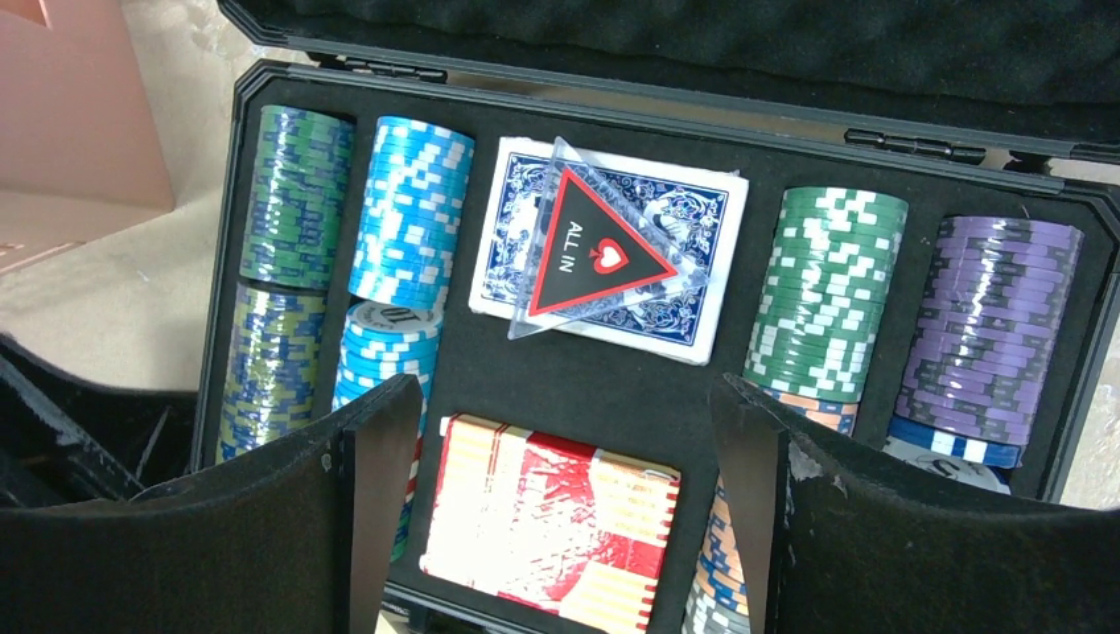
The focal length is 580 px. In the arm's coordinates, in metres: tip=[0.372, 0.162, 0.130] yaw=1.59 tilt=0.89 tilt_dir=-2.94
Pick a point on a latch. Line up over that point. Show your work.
Latch: at (931, 148)
Spot straight below the gripper: (604, 363)
Offset right in the picture ≈ 0.108 m
Offset up in the picture ≈ 0.072 m
Picture right, in the arm's axes = (cos(yaw), sin(yaw)) = (cos(1.59), sin(1.59)) = (-0.019, 1.000)
Picture up, in the arm's axes = (-sin(yaw), cos(yaw)) = (-1.000, -0.019)
Move = offset right × picture right + offset up × picture up = 0.108 × (-0.019, 1.000) + 0.072 × (-1.000, -0.019) = (-0.074, 0.107) m
New position = tip + move = (0.372, 0.162) + (-0.074, 0.107) = (0.298, 0.269) m
Distance to move = √((-0.074)² + 0.107²) = 0.130 m
Lined up to begin with (within 0.02 m)? 0.130 ≥ 0.02, so no
